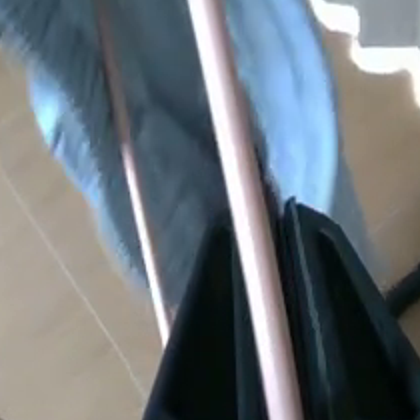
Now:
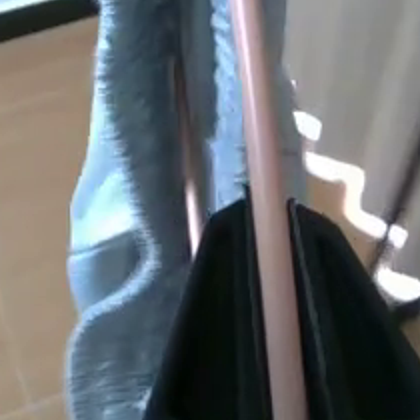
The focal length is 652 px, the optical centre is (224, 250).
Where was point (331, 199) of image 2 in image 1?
[396, 91]
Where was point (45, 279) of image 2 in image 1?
[127, 267]
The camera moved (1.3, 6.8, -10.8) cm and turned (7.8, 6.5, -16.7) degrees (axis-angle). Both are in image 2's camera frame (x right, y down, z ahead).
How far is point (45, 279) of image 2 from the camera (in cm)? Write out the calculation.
Same point in image 1: (127, 267)
Lens distortion: small
Without the rotation = (127, 267) rotated by (-7.8, -6.5, 16.7) degrees = (35, 316)
Disparity in y = 316 - 279 = 37 px
Pixels from centre = 316 - 250 = 66 px
Depth = (focal length × move down - pixels from centre × move ahead) / disparity = (652 × 6.8 - 66 × (-10.8)) / 37 = (4433.6 - (-712.8)) / 37 = 5146.4 / 37 = 139.1 cm
